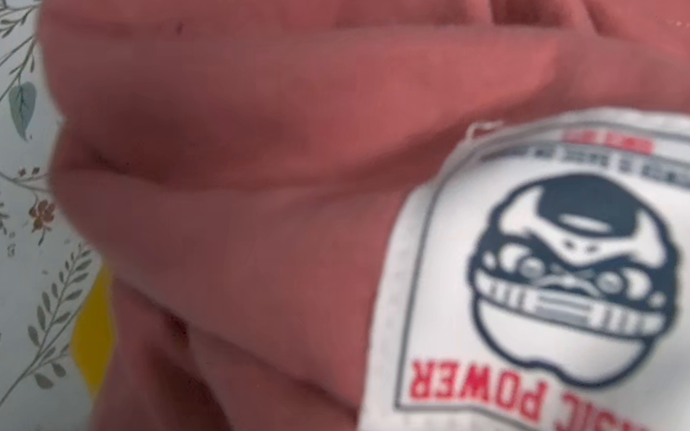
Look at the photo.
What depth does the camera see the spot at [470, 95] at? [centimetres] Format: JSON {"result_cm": 7.3}
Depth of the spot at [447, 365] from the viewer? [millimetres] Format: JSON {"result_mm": 62}
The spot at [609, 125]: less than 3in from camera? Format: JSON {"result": true}
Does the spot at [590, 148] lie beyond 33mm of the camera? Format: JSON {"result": true}
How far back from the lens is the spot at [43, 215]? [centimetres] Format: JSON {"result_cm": 28.3}
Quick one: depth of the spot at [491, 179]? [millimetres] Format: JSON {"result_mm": 62}
